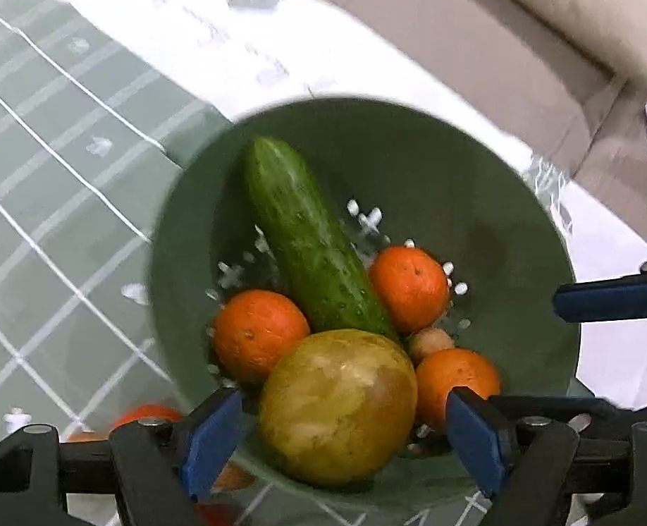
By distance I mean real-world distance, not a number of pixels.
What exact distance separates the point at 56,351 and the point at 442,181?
0.228m

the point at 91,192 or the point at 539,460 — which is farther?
the point at 91,192

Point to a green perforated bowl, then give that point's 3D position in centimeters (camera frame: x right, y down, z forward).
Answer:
(453, 170), at (7.0, -5.0, 27.5)

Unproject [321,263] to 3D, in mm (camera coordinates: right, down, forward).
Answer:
(-1, 0, 243)

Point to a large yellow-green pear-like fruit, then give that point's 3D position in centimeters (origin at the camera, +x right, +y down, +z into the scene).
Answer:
(340, 410), at (0.6, 5.3, 18.6)

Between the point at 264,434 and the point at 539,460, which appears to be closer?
the point at 539,460

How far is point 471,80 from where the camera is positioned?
409 millimetres

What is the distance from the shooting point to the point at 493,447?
103 millimetres

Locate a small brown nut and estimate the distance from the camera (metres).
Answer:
(428, 344), 0.266 metres

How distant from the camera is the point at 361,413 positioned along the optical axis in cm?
18.7

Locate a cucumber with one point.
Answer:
(305, 247)

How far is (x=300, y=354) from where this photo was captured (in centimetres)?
20.0

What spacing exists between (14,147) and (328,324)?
23.6 cm

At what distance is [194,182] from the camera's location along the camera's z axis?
0.228 meters

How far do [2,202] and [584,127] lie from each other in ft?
1.576

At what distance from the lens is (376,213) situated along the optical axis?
31.4 centimetres

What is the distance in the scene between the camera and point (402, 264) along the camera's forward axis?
0.883ft

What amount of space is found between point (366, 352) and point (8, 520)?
0.508ft

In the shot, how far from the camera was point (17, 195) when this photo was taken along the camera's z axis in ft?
0.928

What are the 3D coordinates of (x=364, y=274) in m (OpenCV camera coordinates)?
(0.020, 0.006, 0.255)

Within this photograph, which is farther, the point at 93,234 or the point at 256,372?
the point at 93,234
